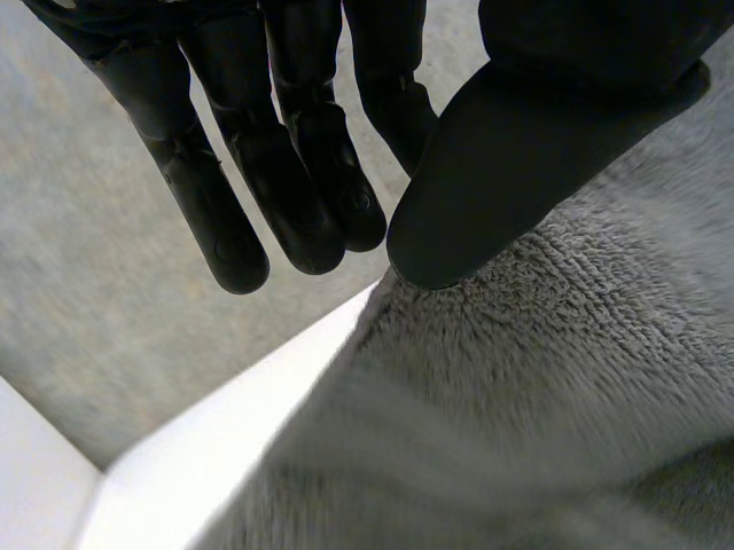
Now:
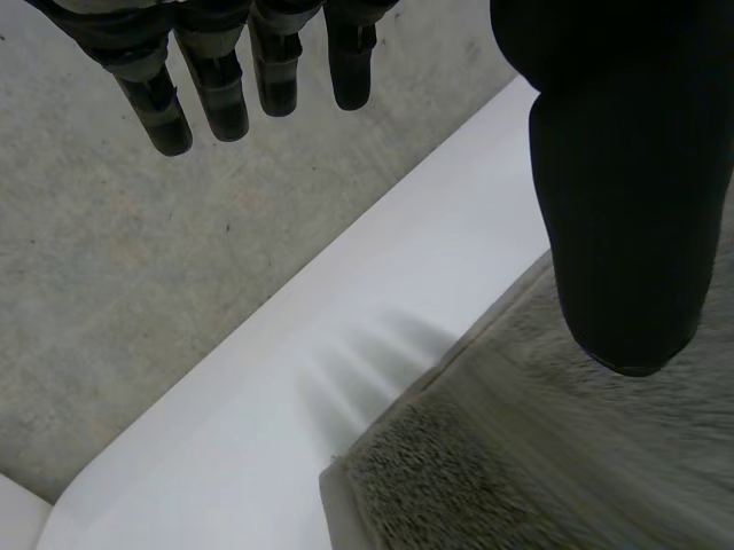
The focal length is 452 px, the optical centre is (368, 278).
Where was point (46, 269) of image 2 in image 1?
[128, 292]
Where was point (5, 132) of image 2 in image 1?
[118, 186]
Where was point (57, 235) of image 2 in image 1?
[141, 267]
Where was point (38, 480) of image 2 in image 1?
[95, 452]
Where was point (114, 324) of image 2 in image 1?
[171, 340]
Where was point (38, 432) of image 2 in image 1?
[101, 415]
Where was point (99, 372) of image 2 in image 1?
[153, 376]
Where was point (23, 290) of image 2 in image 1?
[109, 305]
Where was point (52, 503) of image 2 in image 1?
[101, 471]
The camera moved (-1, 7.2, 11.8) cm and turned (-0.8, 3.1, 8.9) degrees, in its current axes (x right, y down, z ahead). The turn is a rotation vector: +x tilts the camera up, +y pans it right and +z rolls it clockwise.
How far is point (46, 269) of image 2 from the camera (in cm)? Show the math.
In image 1: (128, 292)
Lens distortion: small
Without the rotation = (128, 292) rotated by (0.8, -3.1, -8.9) degrees = (101, 326)
Parallax in y = 326 - 269 = 57 px
Pixels from centre = 326 - 278 = 48 px
Depth = (focal length · move down - pixels from centre · move ahead) / parallax = (452 · 7.2 - 48 · 11.8) / 57 = (3254.4 - 566.4) / 57 = 2688 / 57 = 47.2 cm
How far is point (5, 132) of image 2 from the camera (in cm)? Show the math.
In image 1: (118, 186)
Lens distortion: small
Without the rotation = (118, 186) rotated by (0.8, -3.1, -8.9) degrees = (72, 219)
Parallax in y = 219 - 132 = 87 px
Pixels from centre = 219 - 278 = -59 px
Depth = (focal length · move down - pixels from centre · move ahead) / parallax = (452 · 7.2 - (-59) · 11.8) / 87 = (3254.4 - (-696.2)) / 87 = 3950.6 / 87 = 45.4 cm
